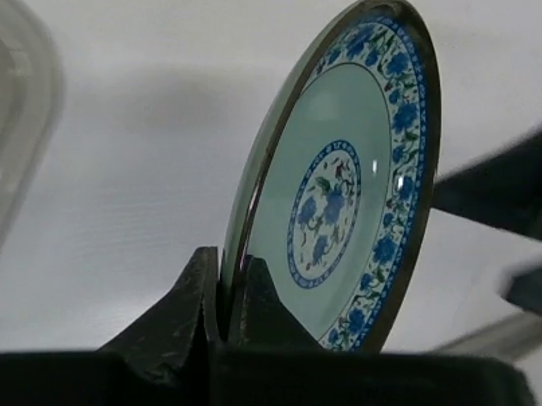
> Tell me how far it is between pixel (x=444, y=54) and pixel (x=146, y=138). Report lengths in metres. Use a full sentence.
Measured point to point, pixel (x=444, y=54) and pixel (x=146, y=138) are 0.334 metres apart.
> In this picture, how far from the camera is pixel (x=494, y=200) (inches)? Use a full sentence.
The depth of pixel (x=494, y=200) is 10.6 inches.
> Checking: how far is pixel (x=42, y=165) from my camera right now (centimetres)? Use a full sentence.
Looking through the camera, pixel (x=42, y=165) is about 31.8 centimetres away.
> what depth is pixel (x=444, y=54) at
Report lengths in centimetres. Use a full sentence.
In this image, the depth of pixel (x=444, y=54) is roughly 53.8 centimetres.
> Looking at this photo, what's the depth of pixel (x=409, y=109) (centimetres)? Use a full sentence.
The estimated depth of pixel (x=409, y=109) from the camera is 21.3 centimetres.
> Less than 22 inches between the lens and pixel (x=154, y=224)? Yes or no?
yes
